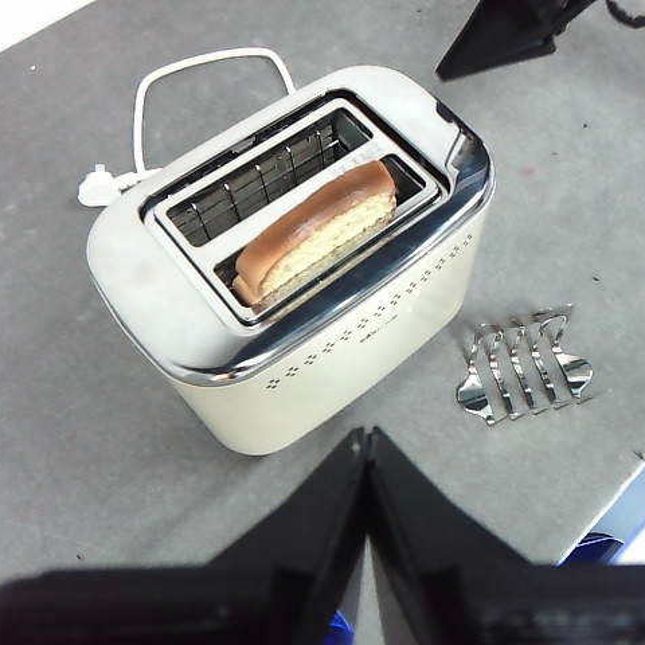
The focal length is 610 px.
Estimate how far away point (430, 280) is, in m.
0.41
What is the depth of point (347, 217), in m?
0.34
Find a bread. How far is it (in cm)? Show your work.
Pixel: (358, 202)
Endpoints: (232, 282), (391, 179)
Size in pixels = √((391 - 232)² + (282 - 179)²) = 189 px
Actual size ≈ 10.9 cm
Depth = focal length × actual size / size in pixels = 610 × 10.9 / 189 = 35.2 cm
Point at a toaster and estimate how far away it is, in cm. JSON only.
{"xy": [265, 370], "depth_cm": 34.1}
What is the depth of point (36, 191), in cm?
61.1
